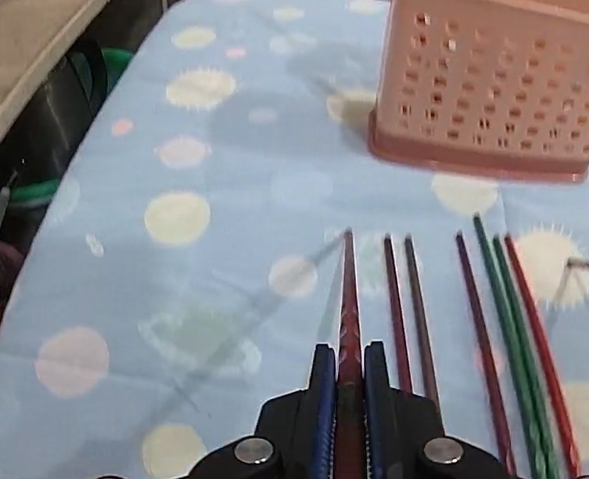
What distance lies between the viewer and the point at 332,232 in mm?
313

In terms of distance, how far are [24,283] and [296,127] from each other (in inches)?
9.21

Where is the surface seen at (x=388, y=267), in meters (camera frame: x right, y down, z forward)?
(0.058, 0.017, 0.296)

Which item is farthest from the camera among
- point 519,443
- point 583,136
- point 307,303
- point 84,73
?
point 84,73

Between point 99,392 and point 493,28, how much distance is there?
12.24 inches

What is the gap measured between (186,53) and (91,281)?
0.846 ft

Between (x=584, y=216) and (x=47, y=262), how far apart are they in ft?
1.287

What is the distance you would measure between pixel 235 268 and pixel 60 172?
431 millimetres

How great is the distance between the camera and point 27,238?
1.828 ft

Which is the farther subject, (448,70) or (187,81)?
(187,81)

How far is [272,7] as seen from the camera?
0.499 meters

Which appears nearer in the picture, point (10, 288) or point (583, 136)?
point (583, 136)

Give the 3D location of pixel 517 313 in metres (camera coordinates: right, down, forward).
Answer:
(0.137, 0.047, 0.273)

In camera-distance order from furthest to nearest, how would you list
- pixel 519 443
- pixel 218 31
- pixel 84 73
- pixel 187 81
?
pixel 84 73
pixel 218 31
pixel 187 81
pixel 519 443

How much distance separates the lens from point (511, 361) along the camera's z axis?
257 mm

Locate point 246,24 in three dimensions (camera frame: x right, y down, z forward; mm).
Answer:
(-55, -226, 473)

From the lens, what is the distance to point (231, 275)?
0.959ft

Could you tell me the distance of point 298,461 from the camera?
0.250 feet

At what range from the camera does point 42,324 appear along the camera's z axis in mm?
269

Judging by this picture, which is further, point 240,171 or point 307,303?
point 240,171

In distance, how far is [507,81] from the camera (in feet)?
0.910

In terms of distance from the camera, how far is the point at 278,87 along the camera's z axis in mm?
405

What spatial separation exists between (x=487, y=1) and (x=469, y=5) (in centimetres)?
1.2
